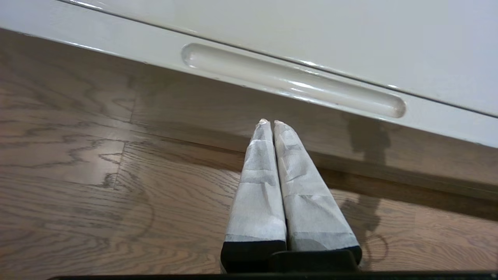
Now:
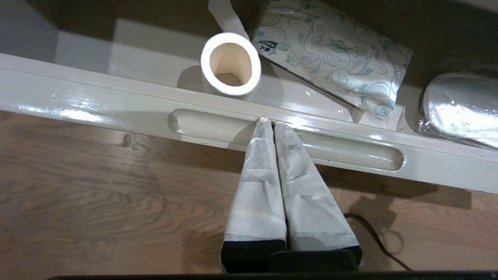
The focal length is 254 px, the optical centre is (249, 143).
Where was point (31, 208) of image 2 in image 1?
out of view
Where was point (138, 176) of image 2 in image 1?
[118, 218]
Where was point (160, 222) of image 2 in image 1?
[140, 267]
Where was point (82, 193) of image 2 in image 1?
[56, 237]
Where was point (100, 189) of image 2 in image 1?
[76, 233]
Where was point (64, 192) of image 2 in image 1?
[36, 237]
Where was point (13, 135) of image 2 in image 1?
out of view
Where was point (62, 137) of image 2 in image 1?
[38, 177]
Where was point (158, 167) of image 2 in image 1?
[140, 208]
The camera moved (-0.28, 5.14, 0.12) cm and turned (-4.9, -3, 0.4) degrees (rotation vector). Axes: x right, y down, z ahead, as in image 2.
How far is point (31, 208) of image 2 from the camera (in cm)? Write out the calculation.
Match in image 1: out of view, so can't triangulate
Depth ≈ 65.2 cm
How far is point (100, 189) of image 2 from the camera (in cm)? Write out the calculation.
Match in image 1: (76, 233)
Lens distortion: small
Without the rotation = (76, 233) rotated by (4.9, 3, -0.4) degrees = (99, 208)
Shift in y = 208 − 189 = 19 px
Pixels from centre = 208 − 143 = 65 px
Depth = (focal length × move down − pixels from centre × move ahead) ÷ shift = (254 × 5.14 − 65 × 0.12) ÷ 19 = (1305.56 − 7.8) ÷ 19 = 1297.76 ÷ 19 = 68.3 cm
